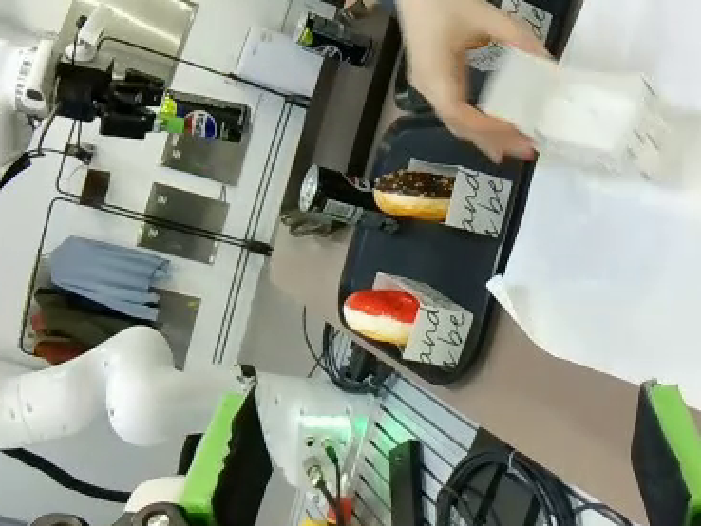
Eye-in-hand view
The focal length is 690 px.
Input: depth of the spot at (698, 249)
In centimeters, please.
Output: 36.6 cm
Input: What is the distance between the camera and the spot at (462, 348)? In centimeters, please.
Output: 58.1 cm
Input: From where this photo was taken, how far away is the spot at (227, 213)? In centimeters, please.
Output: 453.1 cm
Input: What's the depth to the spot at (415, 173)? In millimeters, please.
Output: 616 mm
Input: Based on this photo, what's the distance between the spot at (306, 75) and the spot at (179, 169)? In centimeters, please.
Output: 107.0 cm
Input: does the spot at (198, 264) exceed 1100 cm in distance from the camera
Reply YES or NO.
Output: NO
